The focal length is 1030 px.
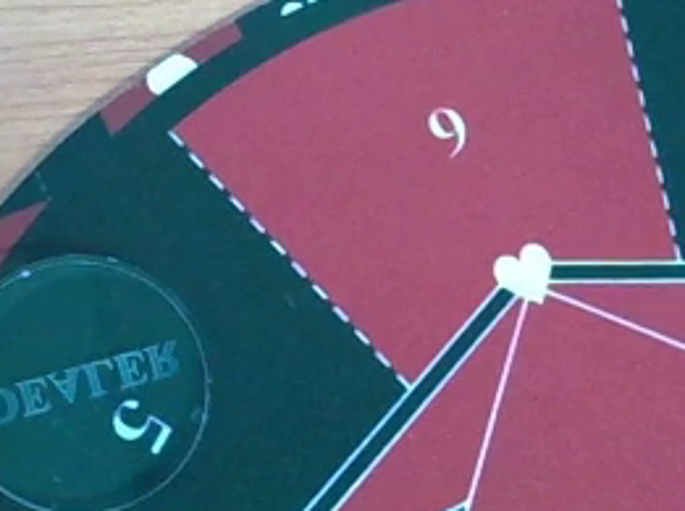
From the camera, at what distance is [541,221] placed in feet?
0.94

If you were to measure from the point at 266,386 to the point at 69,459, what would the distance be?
0.05 metres

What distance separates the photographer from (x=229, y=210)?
25.9 cm

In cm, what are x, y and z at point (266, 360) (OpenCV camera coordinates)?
(-1.9, 2.6, 25.0)

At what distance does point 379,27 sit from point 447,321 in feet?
0.27

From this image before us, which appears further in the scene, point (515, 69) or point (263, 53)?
point (515, 69)

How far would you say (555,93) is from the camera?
29.8 centimetres

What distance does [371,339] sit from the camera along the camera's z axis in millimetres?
260

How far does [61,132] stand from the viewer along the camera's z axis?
0.25 meters

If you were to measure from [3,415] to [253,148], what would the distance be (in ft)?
0.31

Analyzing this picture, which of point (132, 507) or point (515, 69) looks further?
point (515, 69)

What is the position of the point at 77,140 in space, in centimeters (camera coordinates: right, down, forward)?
(-6.6, -2.9, 25.2)

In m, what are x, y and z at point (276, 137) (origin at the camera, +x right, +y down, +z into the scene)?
(-0.017, -0.030, 0.269)

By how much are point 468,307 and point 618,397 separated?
1.78 inches

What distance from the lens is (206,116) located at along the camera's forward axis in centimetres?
26.5

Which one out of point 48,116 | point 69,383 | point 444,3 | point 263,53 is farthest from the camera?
point 444,3

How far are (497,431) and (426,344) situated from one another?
2.8 cm

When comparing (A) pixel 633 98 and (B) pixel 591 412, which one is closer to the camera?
(B) pixel 591 412

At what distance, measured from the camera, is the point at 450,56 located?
0.958 feet

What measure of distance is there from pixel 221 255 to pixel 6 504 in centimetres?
8.0

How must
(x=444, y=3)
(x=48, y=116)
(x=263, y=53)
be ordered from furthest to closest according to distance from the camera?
1. (x=444, y=3)
2. (x=263, y=53)
3. (x=48, y=116)

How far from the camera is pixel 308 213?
0.870 ft

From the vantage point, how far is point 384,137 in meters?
0.28
